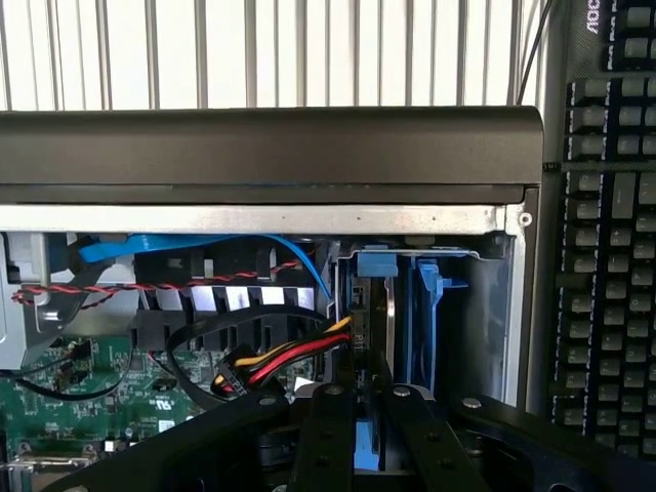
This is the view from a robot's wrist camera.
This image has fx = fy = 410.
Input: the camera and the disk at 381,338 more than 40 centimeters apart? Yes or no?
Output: No.
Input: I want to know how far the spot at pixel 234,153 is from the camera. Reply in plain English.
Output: Depth: 15 centimeters.
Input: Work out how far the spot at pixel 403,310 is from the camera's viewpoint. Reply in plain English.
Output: Looks like 21 centimeters.
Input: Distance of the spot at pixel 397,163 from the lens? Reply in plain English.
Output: The camera is 15 centimeters from the spot at pixel 397,163.
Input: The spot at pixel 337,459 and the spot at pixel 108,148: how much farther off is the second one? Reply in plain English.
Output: Roughly 8 centimeters farther from the camera.
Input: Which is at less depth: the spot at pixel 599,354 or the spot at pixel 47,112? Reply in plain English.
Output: The spot at pixel 47,112.
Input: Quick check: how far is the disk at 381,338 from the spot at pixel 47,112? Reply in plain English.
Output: I'd say 17 centimeters.
